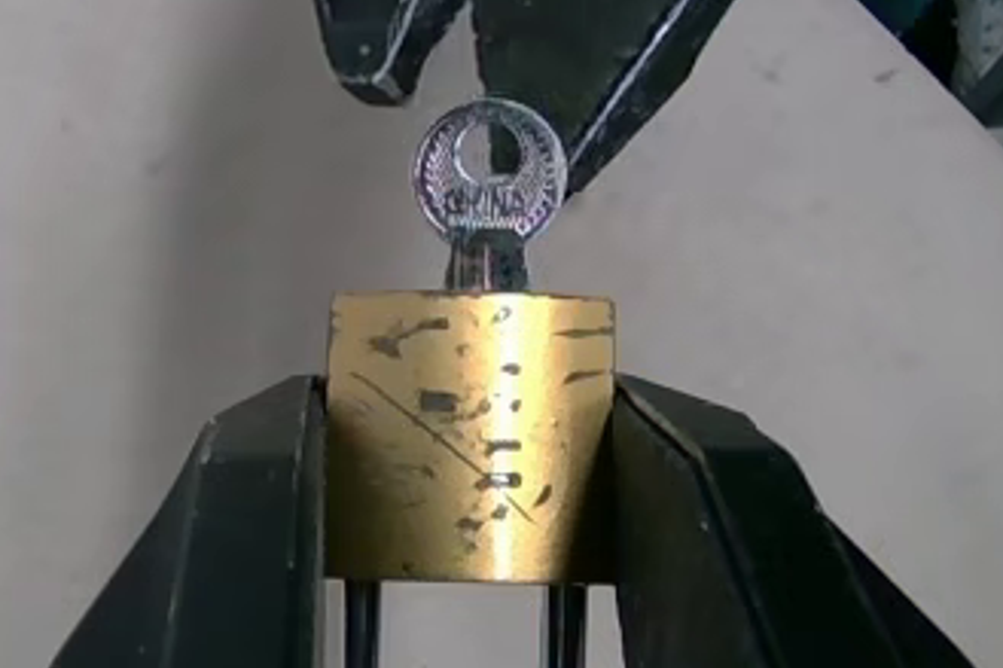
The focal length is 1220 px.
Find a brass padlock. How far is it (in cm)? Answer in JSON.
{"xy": [467, 437], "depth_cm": 8.7}
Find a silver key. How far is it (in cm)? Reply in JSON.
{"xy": [480, 181], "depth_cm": 9.7}
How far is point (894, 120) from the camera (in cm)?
24.3
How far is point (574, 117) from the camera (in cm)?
9.9
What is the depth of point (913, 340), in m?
0.22
